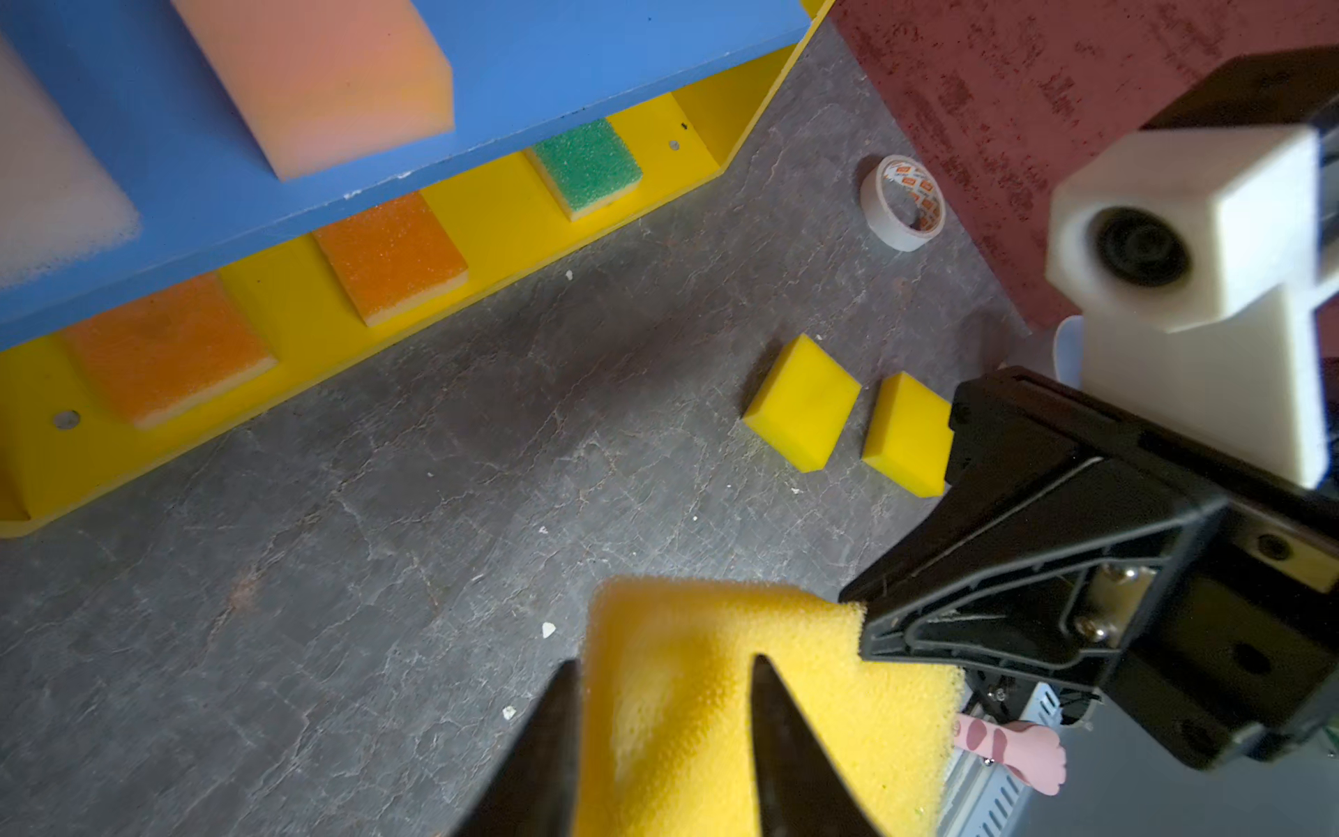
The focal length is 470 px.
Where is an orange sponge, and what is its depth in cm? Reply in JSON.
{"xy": [392, 254], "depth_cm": 29.5}
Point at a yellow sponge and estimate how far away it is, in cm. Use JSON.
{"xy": [909, 440], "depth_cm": 41.5}
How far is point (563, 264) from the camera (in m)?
0.368
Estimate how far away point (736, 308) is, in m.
0.415
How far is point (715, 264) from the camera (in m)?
0.418
